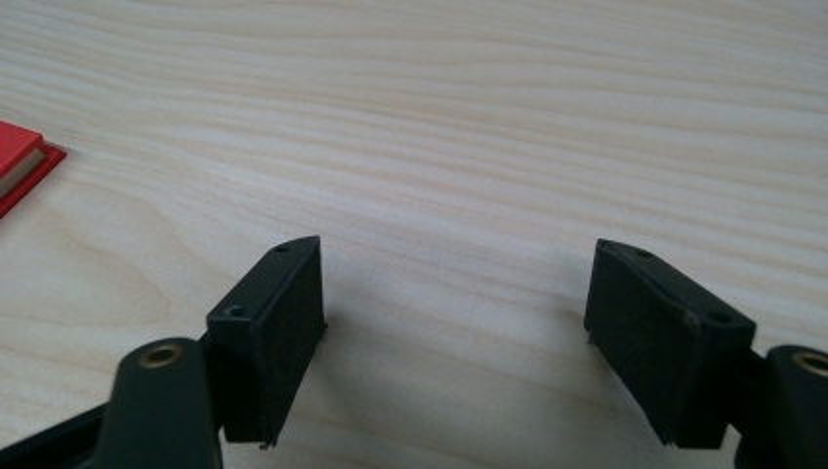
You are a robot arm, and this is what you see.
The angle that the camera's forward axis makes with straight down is 31°.
